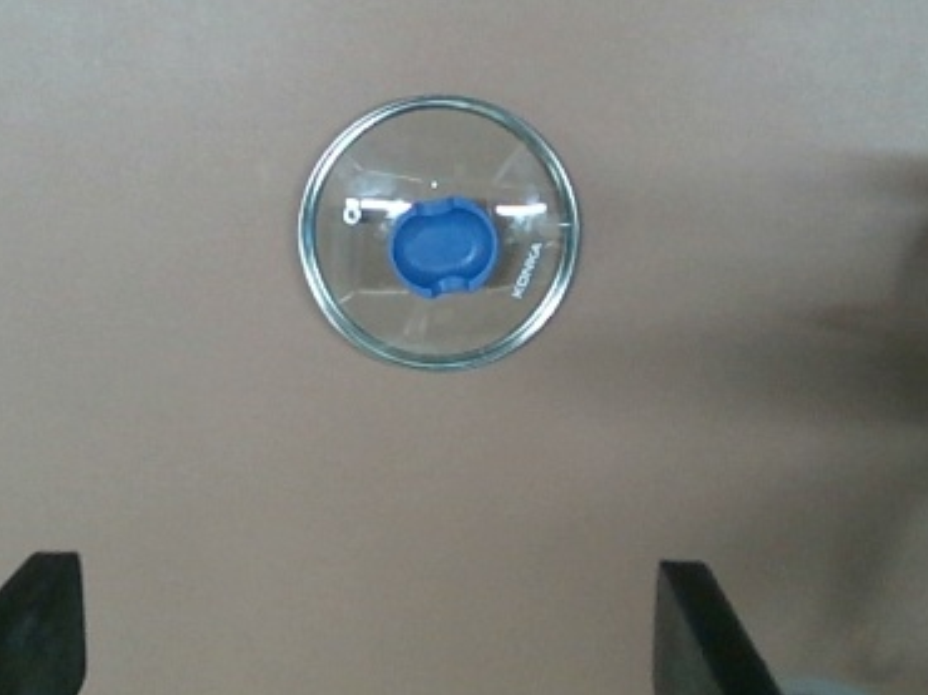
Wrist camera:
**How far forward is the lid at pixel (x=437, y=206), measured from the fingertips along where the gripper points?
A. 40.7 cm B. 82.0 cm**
A

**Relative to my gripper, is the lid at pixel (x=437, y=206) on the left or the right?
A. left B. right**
B

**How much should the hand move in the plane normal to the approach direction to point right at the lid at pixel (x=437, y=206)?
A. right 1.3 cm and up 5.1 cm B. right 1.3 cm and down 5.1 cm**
A

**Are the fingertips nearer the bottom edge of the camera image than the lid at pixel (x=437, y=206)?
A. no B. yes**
B

